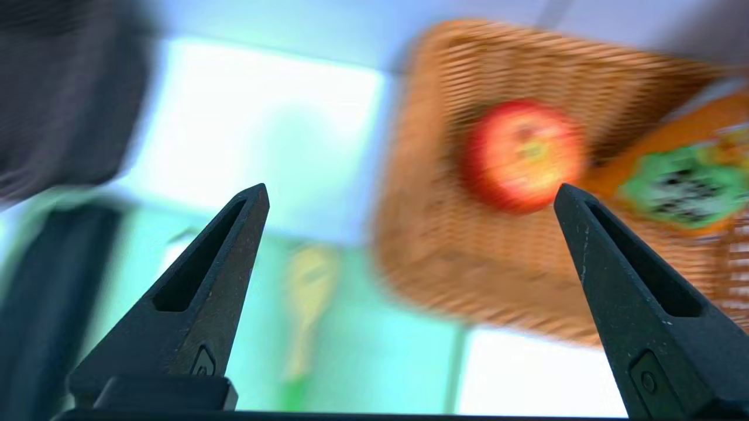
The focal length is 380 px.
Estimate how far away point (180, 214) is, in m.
0.330
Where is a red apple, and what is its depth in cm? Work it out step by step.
Pixel: (524, 152)
Endpoints: (483, 200), (562, 113)
Size in pixels = √((562 − 483)² + (200 − 113)²) = 118 px
Real size ≈ 8.0 cm
Distance = focal length × real size ÷ size in pixels = 380 × 8.0 ÷ 118 = 25.8 cm
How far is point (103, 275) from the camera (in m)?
0.317
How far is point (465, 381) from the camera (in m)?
0.293
